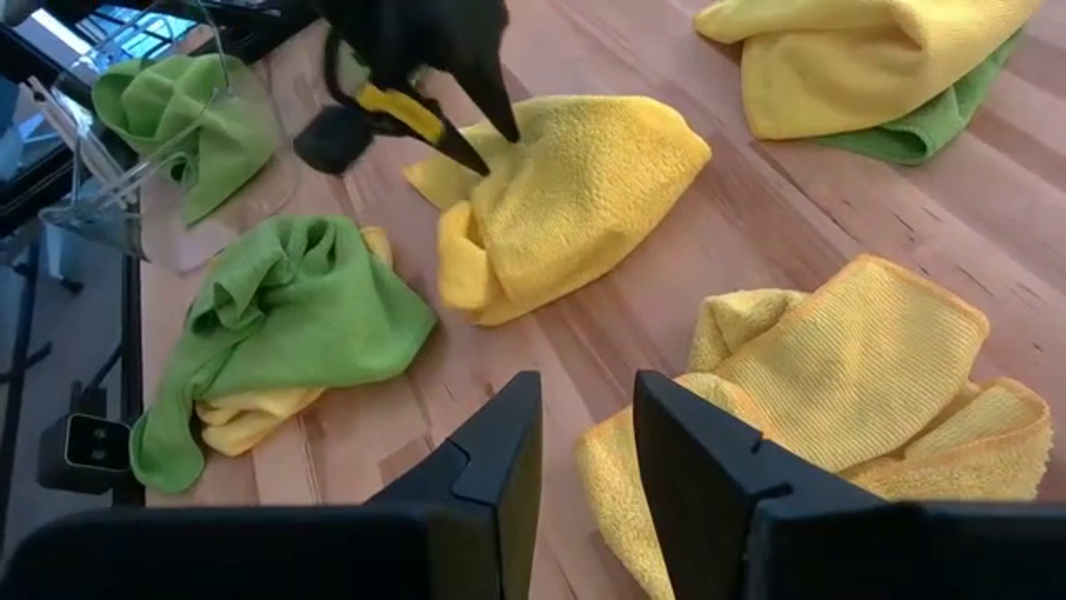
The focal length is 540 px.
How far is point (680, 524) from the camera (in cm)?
7.9
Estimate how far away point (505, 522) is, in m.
0.061
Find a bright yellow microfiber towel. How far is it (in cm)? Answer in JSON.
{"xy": [545, 222], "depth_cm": 31.8}
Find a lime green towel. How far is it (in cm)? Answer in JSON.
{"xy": [905, 142], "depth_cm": 30.8}
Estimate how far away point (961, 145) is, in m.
0.302
